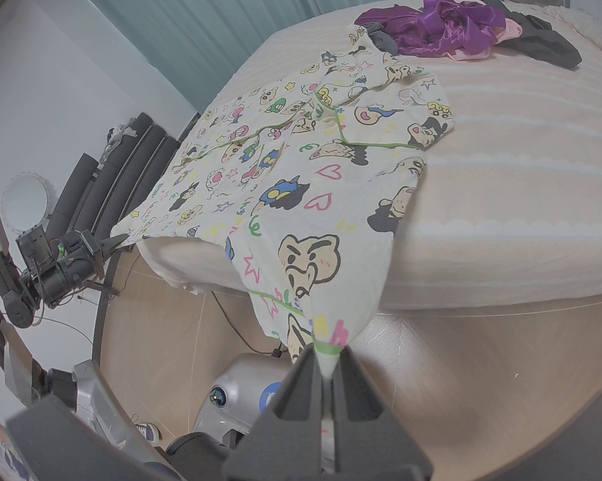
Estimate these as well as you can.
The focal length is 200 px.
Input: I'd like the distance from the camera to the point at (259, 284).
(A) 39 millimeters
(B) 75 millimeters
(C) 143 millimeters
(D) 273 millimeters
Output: C
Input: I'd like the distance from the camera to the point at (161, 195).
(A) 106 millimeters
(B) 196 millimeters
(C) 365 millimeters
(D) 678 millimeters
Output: C
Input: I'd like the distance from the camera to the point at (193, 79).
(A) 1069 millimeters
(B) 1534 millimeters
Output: B
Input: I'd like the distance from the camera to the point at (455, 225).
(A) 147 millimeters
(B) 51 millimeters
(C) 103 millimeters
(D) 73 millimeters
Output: A
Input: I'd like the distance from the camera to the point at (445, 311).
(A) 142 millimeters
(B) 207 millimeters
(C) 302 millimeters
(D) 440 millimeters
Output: D
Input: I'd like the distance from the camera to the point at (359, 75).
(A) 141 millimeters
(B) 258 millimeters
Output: B
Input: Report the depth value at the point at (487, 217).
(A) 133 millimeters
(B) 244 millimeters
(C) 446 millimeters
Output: A
